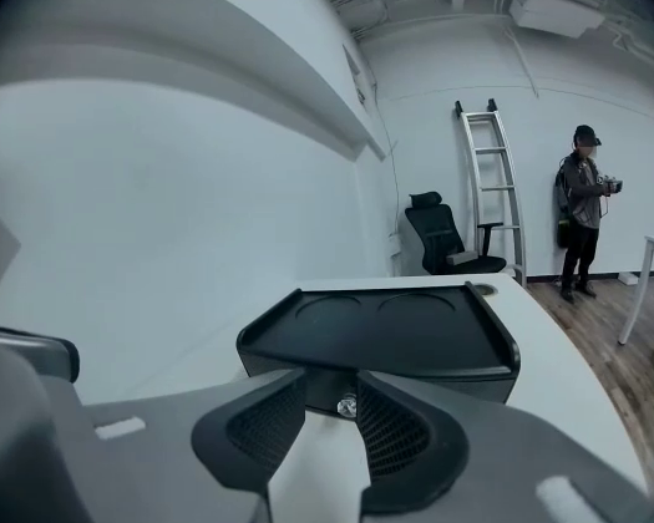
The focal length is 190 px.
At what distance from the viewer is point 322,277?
0.79 metres

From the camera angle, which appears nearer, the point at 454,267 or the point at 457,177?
the point at 454,267

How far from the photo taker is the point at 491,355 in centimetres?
9.9

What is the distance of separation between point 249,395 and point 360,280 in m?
0.46

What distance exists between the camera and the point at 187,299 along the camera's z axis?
314 mm

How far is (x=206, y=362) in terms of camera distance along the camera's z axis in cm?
26.0

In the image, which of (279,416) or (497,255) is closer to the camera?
(279,416)

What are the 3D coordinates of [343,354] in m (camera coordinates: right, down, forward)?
(0.013, 0.076, 0.143)

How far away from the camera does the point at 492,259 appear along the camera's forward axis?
1257 mm

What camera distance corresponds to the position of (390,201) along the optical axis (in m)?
1.91

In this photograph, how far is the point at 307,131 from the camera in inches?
30.58

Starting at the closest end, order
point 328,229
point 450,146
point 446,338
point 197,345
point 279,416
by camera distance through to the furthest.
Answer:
point 279,416, point 446,338, point 197,345, point 328,229, point 450,146

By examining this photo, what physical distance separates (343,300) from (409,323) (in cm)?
9.4

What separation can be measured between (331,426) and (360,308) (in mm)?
126

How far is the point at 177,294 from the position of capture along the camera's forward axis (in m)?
0.30

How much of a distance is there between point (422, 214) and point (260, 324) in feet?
6.02

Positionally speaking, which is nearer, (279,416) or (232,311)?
(279,416)

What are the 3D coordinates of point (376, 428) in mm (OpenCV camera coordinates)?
(25, 83, 71)

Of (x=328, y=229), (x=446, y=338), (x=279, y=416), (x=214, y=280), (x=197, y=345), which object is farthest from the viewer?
(x=328, y=229)

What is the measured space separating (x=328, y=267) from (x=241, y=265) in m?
0.46

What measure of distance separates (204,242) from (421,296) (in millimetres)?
411

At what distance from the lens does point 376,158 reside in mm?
1659

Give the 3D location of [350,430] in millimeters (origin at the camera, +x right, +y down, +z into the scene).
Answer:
(19, 137, 119)
